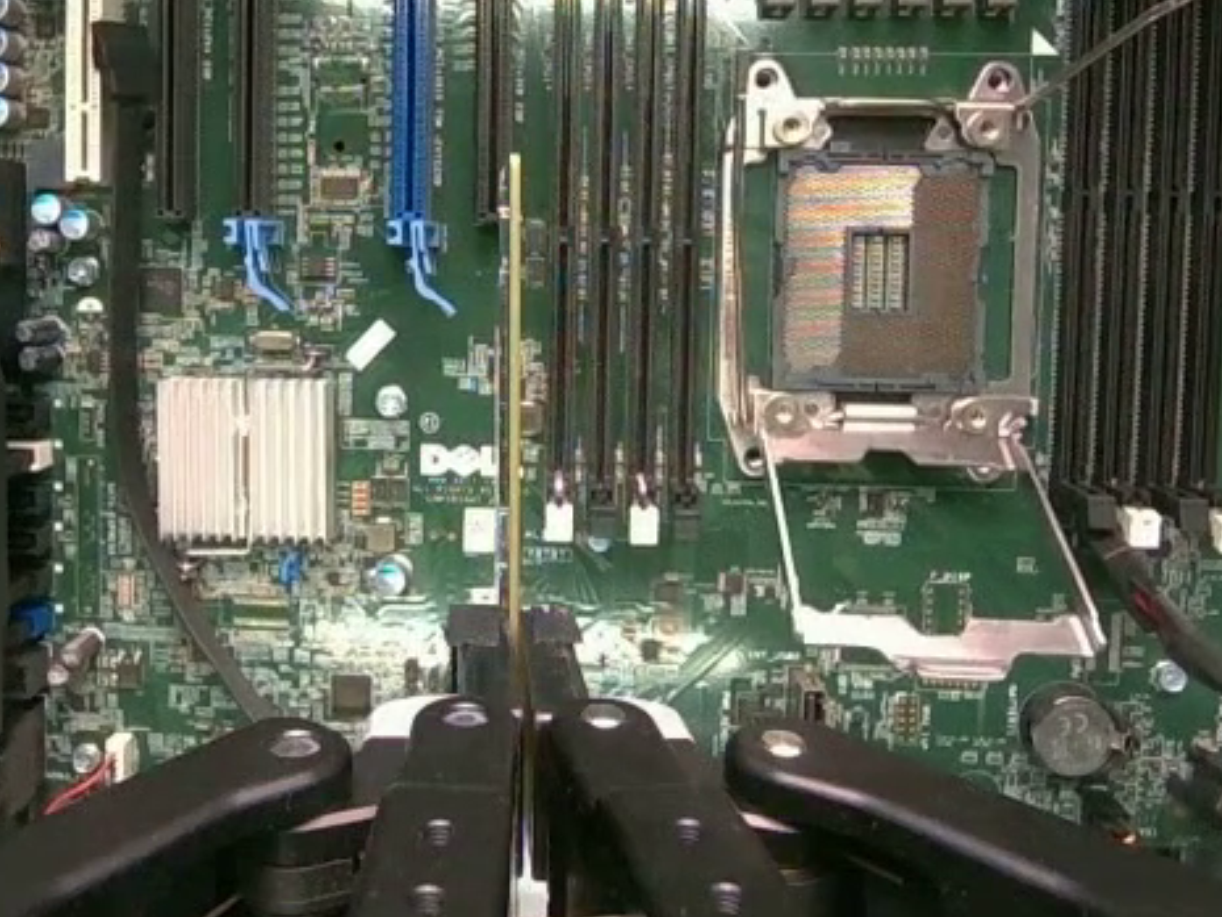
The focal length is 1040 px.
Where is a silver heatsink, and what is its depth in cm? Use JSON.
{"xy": [243, 440], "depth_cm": 26.4}
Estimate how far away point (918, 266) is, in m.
0.253
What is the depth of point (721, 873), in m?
0.079
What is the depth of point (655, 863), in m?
0.081
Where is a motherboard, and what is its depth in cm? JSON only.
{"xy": [645, 245], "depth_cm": 25.7}
